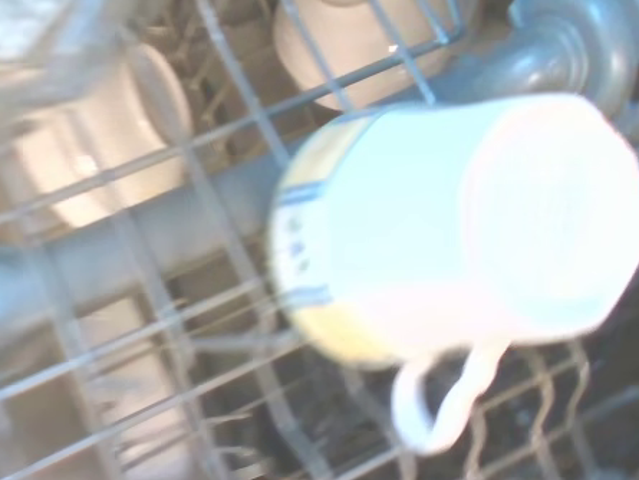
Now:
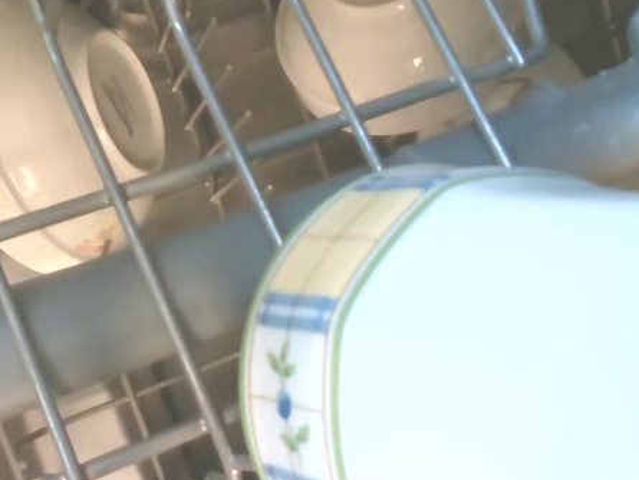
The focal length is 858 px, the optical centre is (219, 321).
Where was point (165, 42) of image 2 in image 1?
[186, 48]
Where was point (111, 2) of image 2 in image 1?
[138, 20]
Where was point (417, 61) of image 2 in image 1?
[392, 47]
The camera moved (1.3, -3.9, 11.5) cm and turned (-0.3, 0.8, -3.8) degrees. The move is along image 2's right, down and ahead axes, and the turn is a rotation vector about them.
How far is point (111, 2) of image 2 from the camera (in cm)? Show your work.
Same point in image 1: (138, 20)
Lens distortion: small
Without the rotation = (138, 20) rotated by (0.3, -0.8, 3.8) degrees = (146, 9)
Parallax in x = 146 − 111 = 35 px
Pixels from centre = 146 − 219 = -73 px
Depth = (focal length × move right − pixels from centre × move ahead) ÷ parallax = (858 × 1.3 − (-73) × 11.5) ÷ 35 = (1115.4 − (-839.5)) ÷ 35 = 1954.9 ÷ 35 = 55.9 cm
